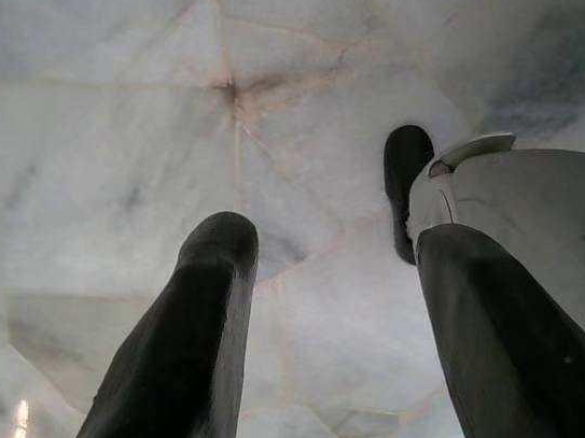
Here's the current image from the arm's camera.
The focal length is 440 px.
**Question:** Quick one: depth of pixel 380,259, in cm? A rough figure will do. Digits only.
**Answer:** 63

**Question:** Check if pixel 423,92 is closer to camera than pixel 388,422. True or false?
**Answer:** true

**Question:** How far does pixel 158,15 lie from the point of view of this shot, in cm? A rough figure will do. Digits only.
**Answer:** 60

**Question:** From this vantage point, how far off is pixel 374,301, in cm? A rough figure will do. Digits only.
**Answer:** 64

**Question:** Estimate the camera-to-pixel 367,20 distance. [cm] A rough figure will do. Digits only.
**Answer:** 57

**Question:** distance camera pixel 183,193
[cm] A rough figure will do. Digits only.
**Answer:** 64

